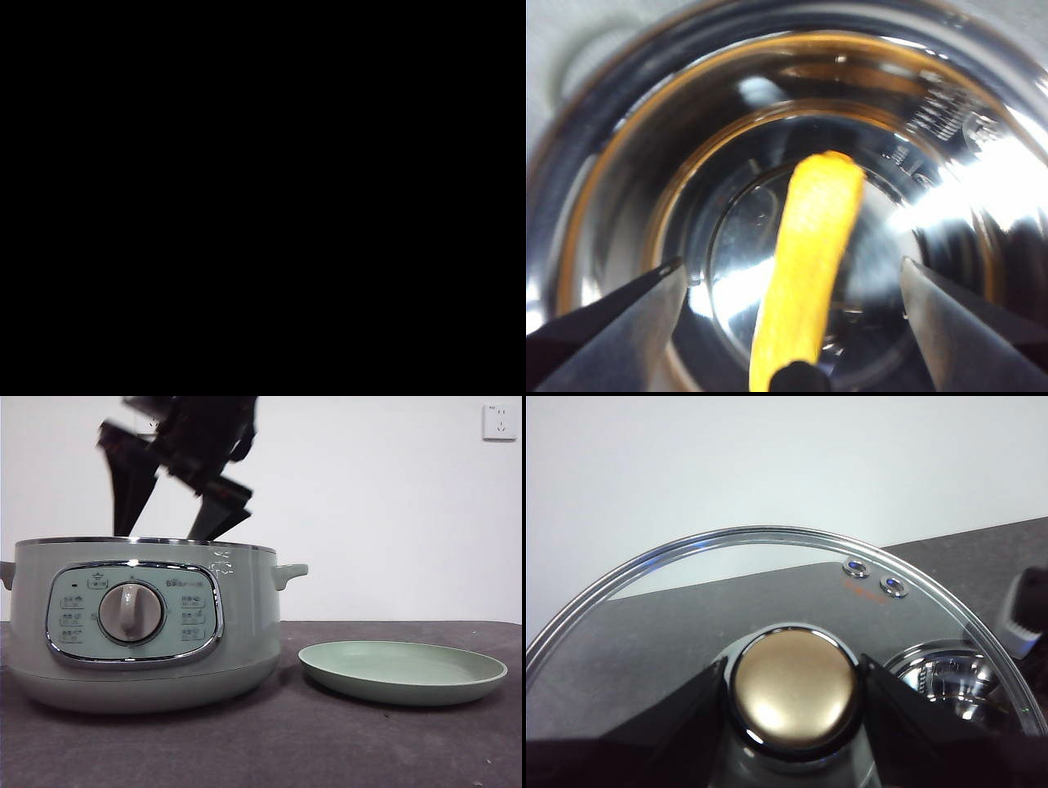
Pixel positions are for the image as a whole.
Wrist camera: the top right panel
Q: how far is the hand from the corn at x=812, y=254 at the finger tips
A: 0.054 m.
